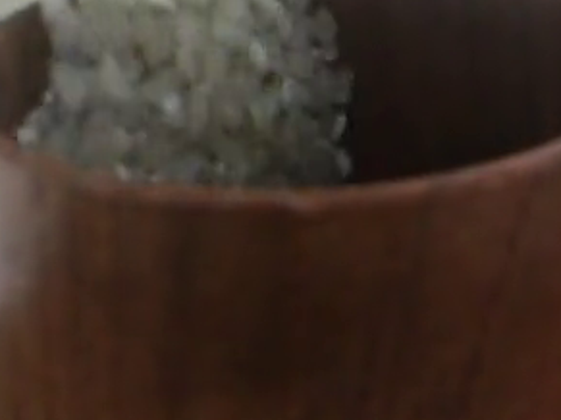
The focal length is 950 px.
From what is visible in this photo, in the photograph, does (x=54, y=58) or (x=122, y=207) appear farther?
(x=54, y=58)

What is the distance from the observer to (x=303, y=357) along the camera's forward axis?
69mm

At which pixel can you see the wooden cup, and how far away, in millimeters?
(320, 328), 68 millimeters

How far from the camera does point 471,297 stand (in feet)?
0.228

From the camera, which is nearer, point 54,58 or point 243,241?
point 243,241

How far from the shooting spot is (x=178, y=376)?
2.78 inches

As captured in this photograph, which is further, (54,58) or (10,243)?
(54,58)

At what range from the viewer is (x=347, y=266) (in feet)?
0.218

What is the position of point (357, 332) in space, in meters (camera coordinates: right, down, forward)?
(0.005, 0.009, 0.068)

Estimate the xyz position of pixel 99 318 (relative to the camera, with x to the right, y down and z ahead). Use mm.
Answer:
(-13, 8, 72)

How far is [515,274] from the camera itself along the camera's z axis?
7.1 centimetres

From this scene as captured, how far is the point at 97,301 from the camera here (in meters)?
0.071

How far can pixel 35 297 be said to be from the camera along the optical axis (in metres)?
0.076

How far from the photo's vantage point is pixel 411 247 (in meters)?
0.067

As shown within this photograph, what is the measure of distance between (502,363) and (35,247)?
0.119 ft
